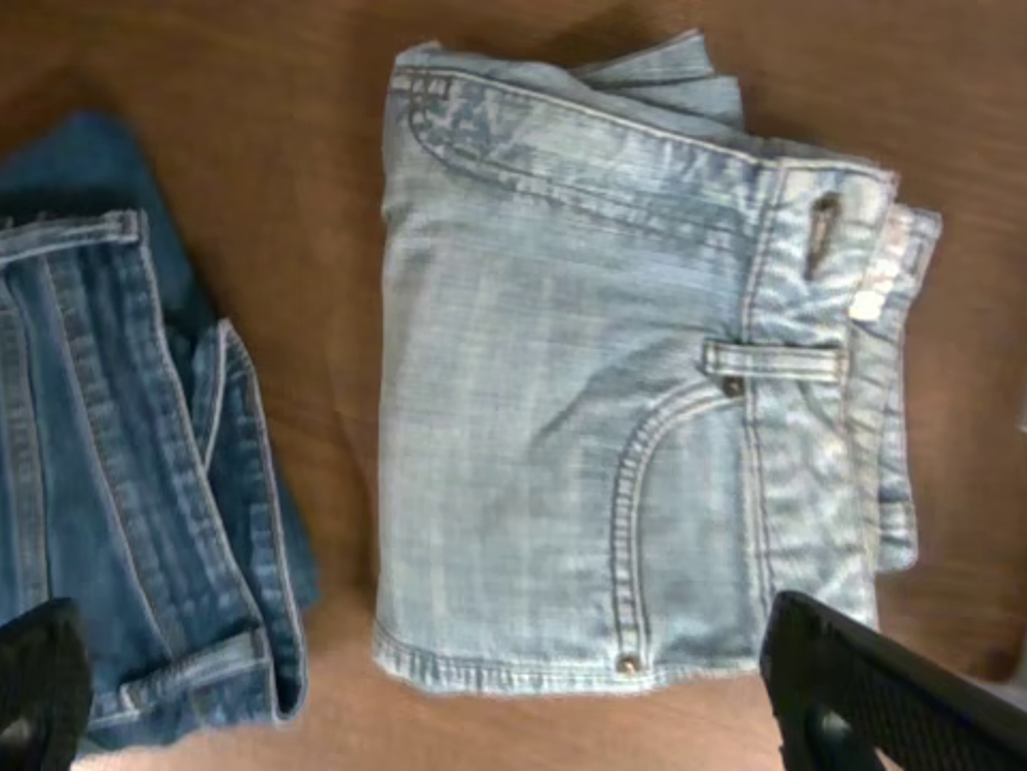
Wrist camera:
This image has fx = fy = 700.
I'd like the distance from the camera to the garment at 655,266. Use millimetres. approximately 259 millimetres
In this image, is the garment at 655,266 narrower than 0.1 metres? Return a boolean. false
